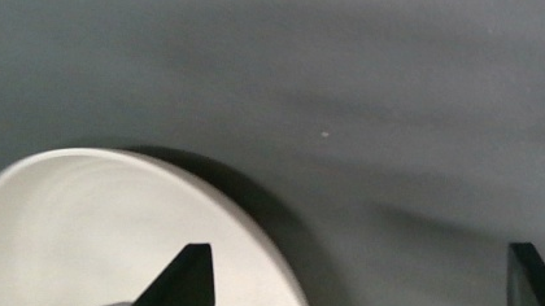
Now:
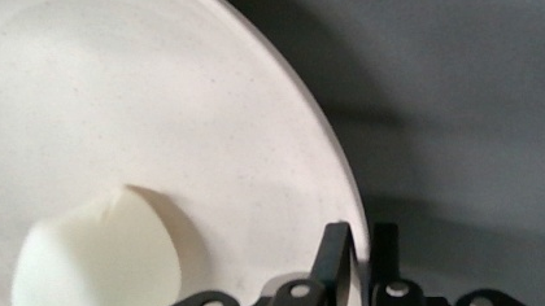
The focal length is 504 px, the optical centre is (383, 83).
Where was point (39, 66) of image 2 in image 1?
[109, 214]
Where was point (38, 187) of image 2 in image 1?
[96, 290]
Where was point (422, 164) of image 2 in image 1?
[356, 299]
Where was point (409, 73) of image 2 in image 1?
[347, 242]
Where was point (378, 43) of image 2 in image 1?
[328, 222]
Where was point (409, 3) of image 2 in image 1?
[347, 201]
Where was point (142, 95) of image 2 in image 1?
[175, 240]
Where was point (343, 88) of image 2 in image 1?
[305, 247]
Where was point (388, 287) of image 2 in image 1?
on the gripper
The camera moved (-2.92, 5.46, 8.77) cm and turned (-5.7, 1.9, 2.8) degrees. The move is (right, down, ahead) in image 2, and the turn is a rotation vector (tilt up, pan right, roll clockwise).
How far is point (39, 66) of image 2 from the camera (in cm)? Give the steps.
Match in image 1: (109, 214)
Lens distortion: small
Without the rotation = (109, 214) rotated by (5.7, -1.9, -2.8) degrees = (99, 177)
Parallax in y = 177 − 66 = 111 px
Pixels from centre = 177 − 83 = 94 px
Depth = (focal length × move down − pixels from centre × move ahead) ÷ parallax = (504 × 5.46 − 94 × 8.77) ÷ 111 = (2751.84 − 824.38) ÷ 111 = 1927.46 ÷ 111 = 17.4 cm
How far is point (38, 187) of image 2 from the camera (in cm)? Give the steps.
Match in image 1: (96, 290)
Lens distortion: small
Without the rotation = (96, 290) rotated by (5.7, -1.9, -2.8) degrees = (94, 251)
Parallax in y = 251 − 187 = 64 px
Pixels from centre = 251 − 83 = 168 px
Depth = (focal length × move down − pixels from centre × move ahead) ÷ parallax = (504 × 5.46 − 168 × 8.77) ÷ 64 = (2751.84 − 1473.36) ÷ 64 = 1278.48 ÷ 64 = 20.0 cm
